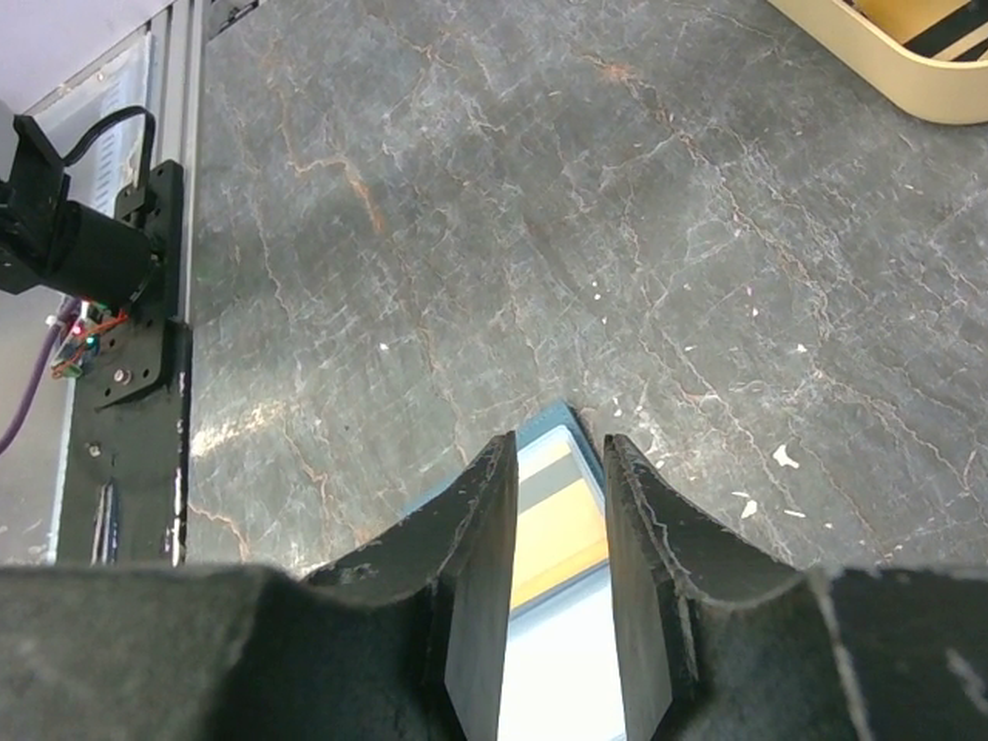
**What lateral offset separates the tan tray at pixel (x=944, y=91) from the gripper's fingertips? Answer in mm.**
Close to 146 mm right.

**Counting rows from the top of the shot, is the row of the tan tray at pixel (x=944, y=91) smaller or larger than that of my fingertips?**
The row number is smaller for the tan tray at pixel (x=944, y=91).

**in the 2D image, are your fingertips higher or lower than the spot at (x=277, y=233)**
In the 2D image, the fingertips appear lower than the spot at (x=277, y=233).

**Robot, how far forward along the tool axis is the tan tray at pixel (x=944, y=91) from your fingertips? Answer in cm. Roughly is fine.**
Looks like 16 cm.

